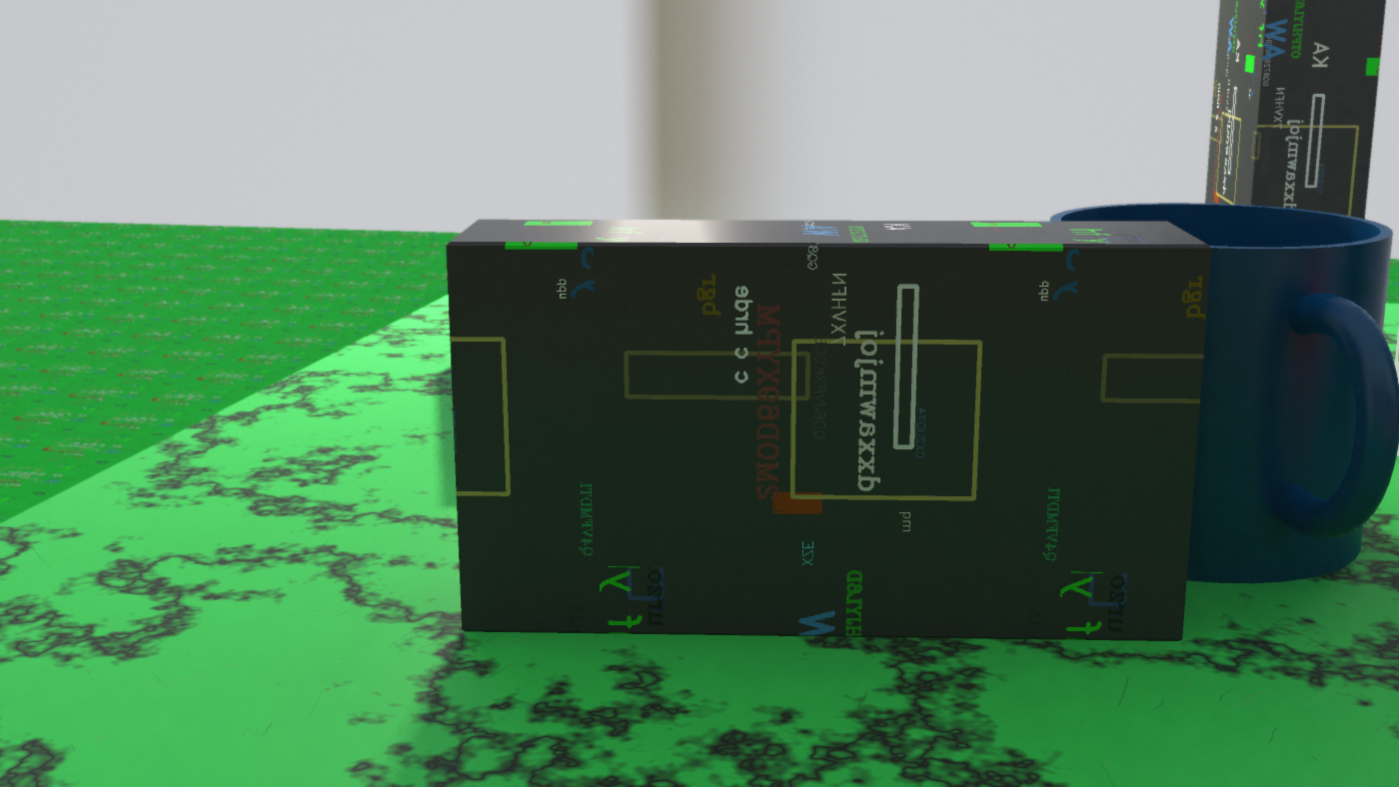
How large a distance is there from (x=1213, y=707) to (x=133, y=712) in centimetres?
23.3

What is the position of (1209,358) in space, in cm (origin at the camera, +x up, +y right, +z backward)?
(0.9, 12.9, -40.8)

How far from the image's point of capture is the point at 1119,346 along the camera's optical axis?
366 millimetres

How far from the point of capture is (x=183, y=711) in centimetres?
34.8

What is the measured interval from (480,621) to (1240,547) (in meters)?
0.196

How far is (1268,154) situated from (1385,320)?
0.662 ft

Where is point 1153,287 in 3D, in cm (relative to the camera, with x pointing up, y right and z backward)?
(2.4, 10.2, -36.3)

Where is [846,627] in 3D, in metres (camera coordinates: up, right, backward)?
(-0.056, 0.035, -0.386)

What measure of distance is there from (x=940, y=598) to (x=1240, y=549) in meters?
0.091

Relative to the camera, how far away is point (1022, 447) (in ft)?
1.225

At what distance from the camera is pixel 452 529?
18.32 inches

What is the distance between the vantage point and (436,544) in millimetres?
453

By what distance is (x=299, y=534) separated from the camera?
461mm

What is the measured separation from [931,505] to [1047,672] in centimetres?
4.6

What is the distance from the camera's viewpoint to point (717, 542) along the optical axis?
38.2 cm

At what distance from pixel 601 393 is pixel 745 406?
3.4 cm

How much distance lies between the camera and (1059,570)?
38.0cm

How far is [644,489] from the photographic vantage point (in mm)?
380
